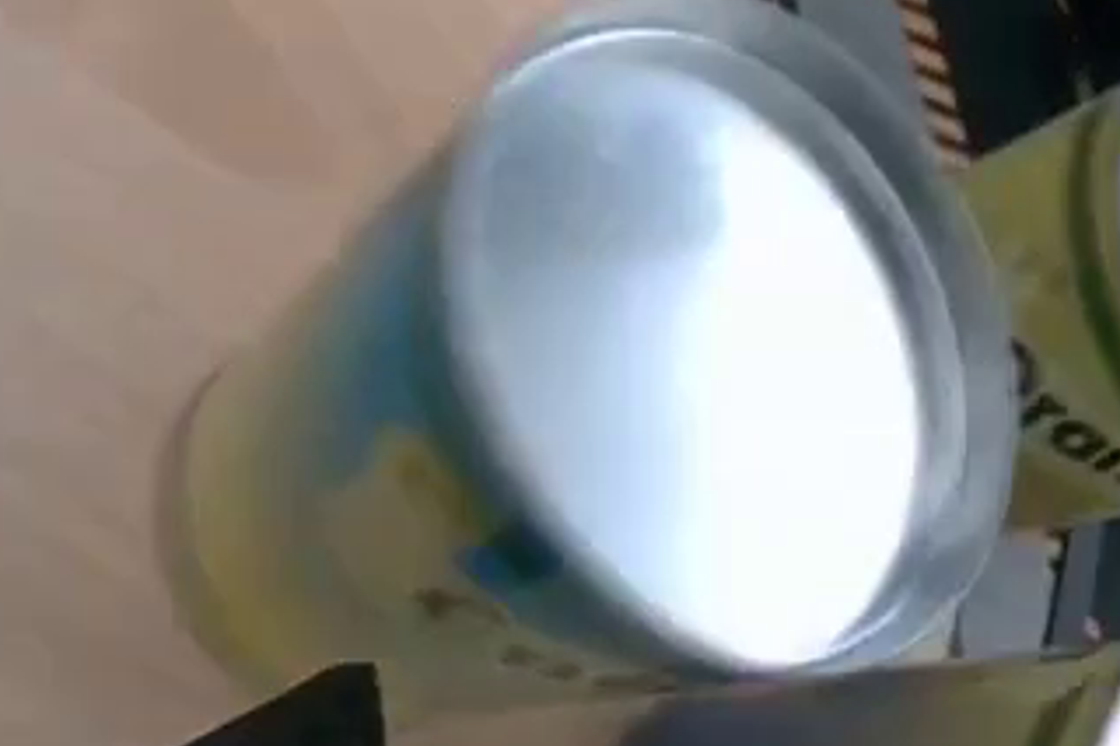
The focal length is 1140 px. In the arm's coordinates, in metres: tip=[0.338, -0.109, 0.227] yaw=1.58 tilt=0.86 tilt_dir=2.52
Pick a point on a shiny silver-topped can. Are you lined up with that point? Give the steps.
Shiny silver-topped can: at (600, 450)
Going straight down, the gripper lands at: (766, 704)
Error right in the picture ≈ -0.020 m
Error up in the picture ≈ 0.022 m
Picture right, in the arm's axes = (cos(yaw), sin(yaw)) = (cos(1.58), sin(1.58)) = (-0.009, 1.000)
Picture up, in the arm's axes = (-sin(yaw), cos(yaw)) = (-1.000, -0.009)
Move = error right × picture right + error up × picture up = -0.020 × (-0.009, 1.000) + 0.022 × (-1.000, -0.009) = (-0.022, -0.020) m
New position = tip + move = (0.338, -0.109) + (-0.022, -0.020) = (0.316, -0.129) m
Length of the move = √((-0.022)² + (-0.020)²) = 0.030 m
Lined up (within 0.02 m)? 0.030 ≥ 0.02, so no
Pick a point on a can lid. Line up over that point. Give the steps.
Can lid: at (712, 260)
Going straight down, the gripper lands at: (766, 704)
Error right in the picture ≈ -0.008 m
Error up in the picture ≈ 0.045 m
Picture right, in the arm's axes = (cos(yaw), sin(yaw)) = (cos(1.58), sin(1.58)) = (-0.009, 1.000)
Picture up, in the arm's axes = (-sin(yaw), cos(yaw)) = (-1.000, -0.009)
Move = error right × picture right + error up × picture up = -0.008 × (-0.009, 1.000) + 0.045 × (-1.000, -0.009) = (-0.045, -0.008) m
New position = tip + move = (0.338, -0.109) + (-0.045, -0.008) = (0.293, -0.117) m
Length of the move = √((-0.045)² + (-0.008)²) = 0.046 m
Lined up already (within 0.02 m)? 0.046 ≥ 0.02, so no
